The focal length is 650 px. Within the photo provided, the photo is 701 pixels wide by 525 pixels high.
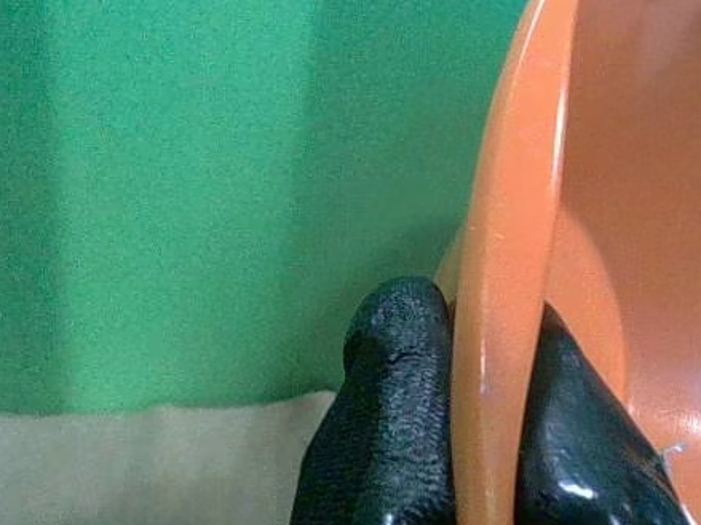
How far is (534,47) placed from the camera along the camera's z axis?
0.07 meters

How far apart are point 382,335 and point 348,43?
0.769 feet

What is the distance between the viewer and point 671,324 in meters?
0.18

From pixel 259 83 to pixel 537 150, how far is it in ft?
0.76

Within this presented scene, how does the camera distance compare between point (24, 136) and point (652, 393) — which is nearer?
point (652, 393)

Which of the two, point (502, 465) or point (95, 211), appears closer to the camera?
point (502, 465)

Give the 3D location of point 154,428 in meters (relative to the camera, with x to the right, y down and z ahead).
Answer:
(-0.098, 0.083, 0.336)

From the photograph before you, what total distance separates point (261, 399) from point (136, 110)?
6.45 inches

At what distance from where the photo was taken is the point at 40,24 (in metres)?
0.25

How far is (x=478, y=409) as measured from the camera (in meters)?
0.06

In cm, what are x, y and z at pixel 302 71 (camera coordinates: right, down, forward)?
(-2.0, -8.2, 28.2)

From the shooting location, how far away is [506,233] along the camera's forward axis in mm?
65

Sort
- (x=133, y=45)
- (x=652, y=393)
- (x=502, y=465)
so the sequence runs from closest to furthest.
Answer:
(x=502, y=465) < (x=652, y=393) < (x=133, y=45)

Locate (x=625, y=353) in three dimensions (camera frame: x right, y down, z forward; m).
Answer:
(0.079, 0.026, 0.181)

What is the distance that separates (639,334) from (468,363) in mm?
138

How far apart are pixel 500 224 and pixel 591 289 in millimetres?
118

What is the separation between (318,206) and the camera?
0.31 metres

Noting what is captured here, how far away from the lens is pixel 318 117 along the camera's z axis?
293 millimetres

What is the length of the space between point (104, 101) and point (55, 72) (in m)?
0.02

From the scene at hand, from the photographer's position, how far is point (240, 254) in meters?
0.31

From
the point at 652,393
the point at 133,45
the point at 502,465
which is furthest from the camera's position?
the point at 133,45

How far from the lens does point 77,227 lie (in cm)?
28.9

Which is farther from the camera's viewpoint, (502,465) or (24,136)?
(24,136)
